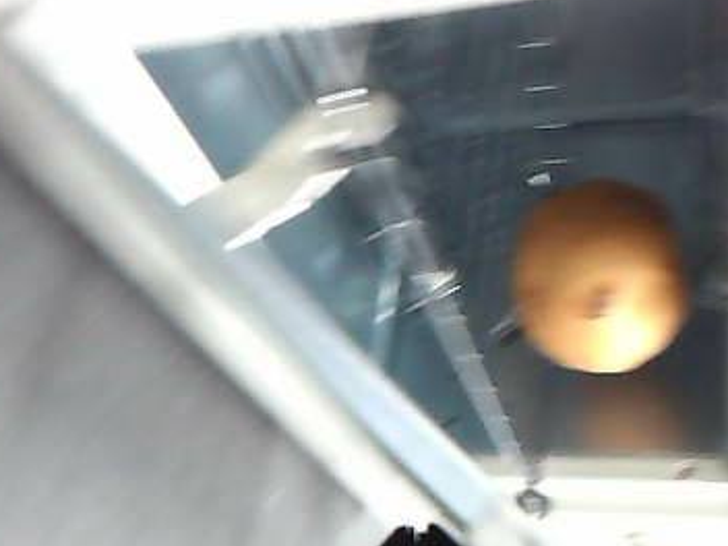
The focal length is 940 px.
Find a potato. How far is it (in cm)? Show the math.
Pixel: (602, 276)
Endpoints: (511, 275), (685, 280)
Apparent span = √((685 - 511)² + (280 - 275)²) = 174 px
Actual span ≈ 5.7 cm
Distance = focal length × actual span / apparent span = 940 × 5.7 / 174 = 30.8 cm
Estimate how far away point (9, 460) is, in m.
0.247
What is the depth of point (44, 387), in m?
0.261
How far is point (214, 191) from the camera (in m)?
0.230
